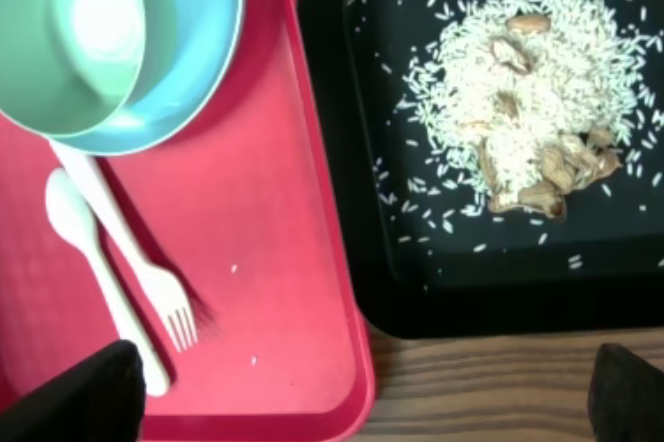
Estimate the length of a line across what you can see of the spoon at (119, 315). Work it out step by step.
Physical span ≈ 15.7 cm
Opposite edges: (50, 175), (159, 395)
Span in pixels = √((159 - 50)² + (395 - 175)²) = 246 px
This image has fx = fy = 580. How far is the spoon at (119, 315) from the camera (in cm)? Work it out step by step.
Depth = focal length · physical span / span in pixels = 580 · 15.7 / 246 = 37.0 cm
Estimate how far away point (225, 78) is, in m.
0.317
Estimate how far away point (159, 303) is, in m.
0.354
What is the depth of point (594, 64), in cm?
26.2
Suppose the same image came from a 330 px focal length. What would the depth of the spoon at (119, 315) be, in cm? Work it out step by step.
Depth = focal length · physical span / span in pixels = 330 · 15.7 / 246 = 21.1 cm
